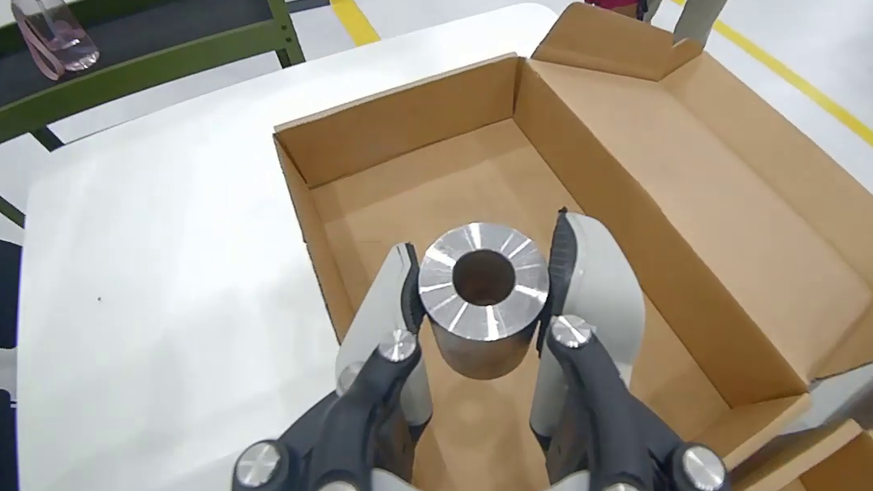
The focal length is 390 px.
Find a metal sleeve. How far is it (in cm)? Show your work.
Position in the image: (445, 306)
Edge pixels: (428, 317), (548, 281)
Size in the image = √((548 - 428)² + (317 - 281)²) = 125 px
Physical size ≈ 3.5 cm
Depth = focal length × physical size / size in the image = 390 × 3.5 / 125 = 10.9 cm
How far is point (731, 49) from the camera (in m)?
1.572
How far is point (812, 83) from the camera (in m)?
1.468
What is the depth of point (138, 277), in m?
0.298
